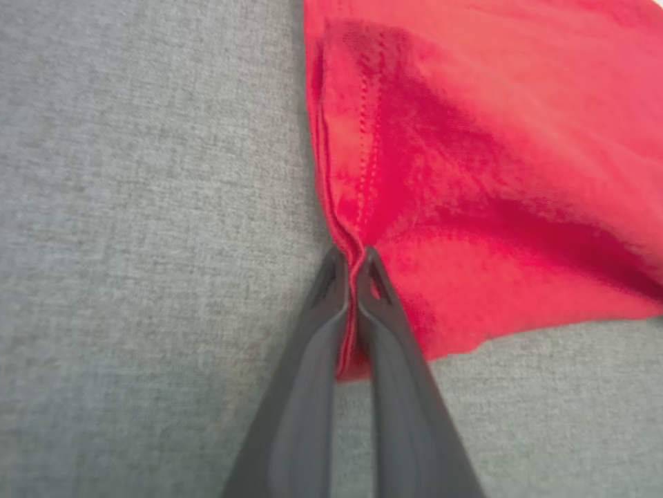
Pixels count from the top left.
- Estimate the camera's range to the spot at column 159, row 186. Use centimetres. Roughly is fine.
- 9 centimetres
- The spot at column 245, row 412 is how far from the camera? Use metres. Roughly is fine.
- 0.08 metres
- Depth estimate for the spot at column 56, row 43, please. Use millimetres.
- 91 millimetres
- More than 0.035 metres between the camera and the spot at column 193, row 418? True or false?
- true
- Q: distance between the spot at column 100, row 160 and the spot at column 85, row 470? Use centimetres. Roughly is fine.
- 7 centimetres
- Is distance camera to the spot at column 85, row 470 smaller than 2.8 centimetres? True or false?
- false
